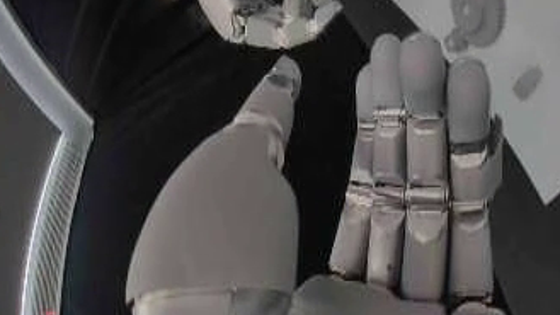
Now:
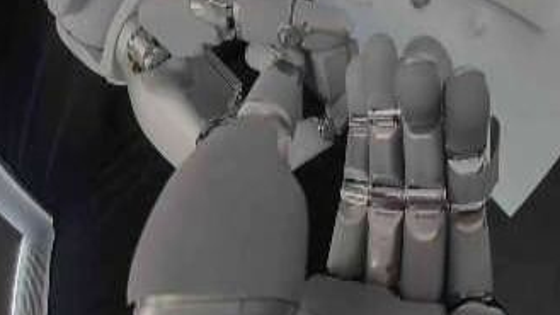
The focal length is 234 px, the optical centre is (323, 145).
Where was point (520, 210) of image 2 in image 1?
[557, 193]
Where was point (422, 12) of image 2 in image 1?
out of view
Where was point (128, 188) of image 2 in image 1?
[169, 101]
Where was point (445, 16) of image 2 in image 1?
out of view
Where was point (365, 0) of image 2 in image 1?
out of view
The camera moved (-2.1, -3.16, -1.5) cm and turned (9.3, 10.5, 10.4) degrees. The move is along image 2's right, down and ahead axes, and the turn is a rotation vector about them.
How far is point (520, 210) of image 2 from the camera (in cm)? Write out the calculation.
Same point in image 1: (557, 193)
Lens distortion: too large to triangulate
Depth ≈ 19.8 cm
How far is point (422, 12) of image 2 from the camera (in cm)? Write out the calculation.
Same point in image 1: out of view, so can't triangulate
Depth ≈ 19.7 cm
